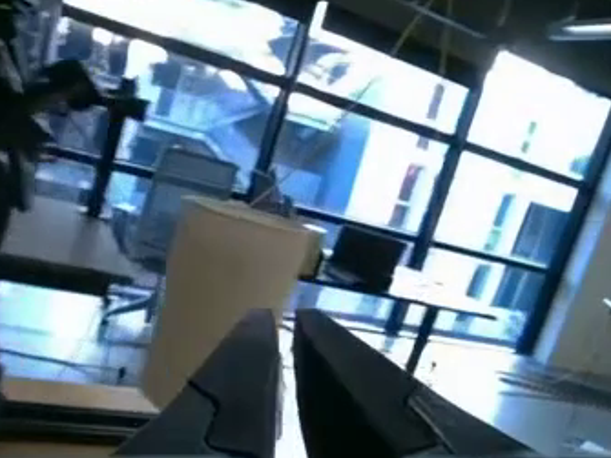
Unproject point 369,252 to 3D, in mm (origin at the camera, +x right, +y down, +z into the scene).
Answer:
(322, 123, 3133)

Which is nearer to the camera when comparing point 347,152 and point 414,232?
point 347,152

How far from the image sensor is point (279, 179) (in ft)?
14.090

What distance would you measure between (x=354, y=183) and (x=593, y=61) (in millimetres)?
2207

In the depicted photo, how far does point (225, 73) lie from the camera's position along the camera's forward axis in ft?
12.950

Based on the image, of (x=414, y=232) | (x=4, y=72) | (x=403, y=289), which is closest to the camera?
(x=4, y=72)

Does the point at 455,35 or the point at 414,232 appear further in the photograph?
the point at 414,232

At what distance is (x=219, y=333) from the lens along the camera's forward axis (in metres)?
0.672

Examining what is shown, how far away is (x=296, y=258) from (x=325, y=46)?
372.6 cm

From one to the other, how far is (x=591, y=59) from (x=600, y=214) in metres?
1.259

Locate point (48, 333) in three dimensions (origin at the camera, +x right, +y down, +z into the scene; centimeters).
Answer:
(-139.2, 56.4, 305.7)

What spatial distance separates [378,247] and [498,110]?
91.35 inches

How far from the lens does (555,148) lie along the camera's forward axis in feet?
17.019

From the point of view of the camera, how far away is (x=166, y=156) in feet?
11.225

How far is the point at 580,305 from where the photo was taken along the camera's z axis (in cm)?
524.0

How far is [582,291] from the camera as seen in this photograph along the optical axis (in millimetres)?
5212

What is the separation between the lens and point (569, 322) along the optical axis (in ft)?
17.441

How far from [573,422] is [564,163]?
215.8 cm

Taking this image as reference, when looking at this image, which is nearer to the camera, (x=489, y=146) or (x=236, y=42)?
(x=236, y=42)

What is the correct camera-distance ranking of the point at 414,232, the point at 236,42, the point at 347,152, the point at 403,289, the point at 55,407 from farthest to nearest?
the point at 414,232 > the point at 347,152 > the point at 236,42 > the point at 403,289 > the point at 55,407

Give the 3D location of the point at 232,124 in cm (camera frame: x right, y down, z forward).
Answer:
(-50.9, -71.6, 404.9)

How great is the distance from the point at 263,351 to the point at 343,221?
4.518 meters

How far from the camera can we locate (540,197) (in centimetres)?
526.5
